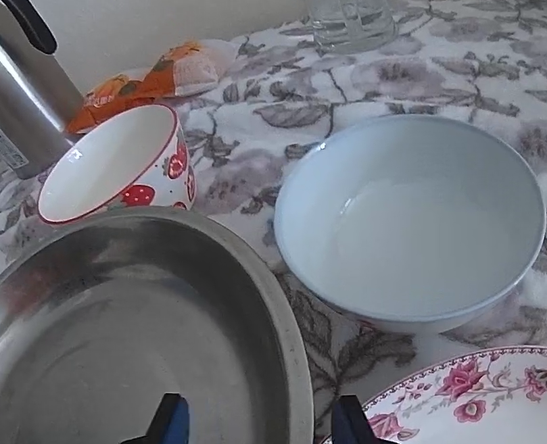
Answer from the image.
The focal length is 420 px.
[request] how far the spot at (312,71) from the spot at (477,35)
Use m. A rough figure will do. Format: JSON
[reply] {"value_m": 0.17}
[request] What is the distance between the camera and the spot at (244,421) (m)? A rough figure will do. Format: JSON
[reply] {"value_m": 0.15}
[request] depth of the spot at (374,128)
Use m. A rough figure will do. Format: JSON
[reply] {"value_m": 0.20}
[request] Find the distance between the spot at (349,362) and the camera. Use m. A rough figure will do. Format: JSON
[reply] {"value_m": 0.18}
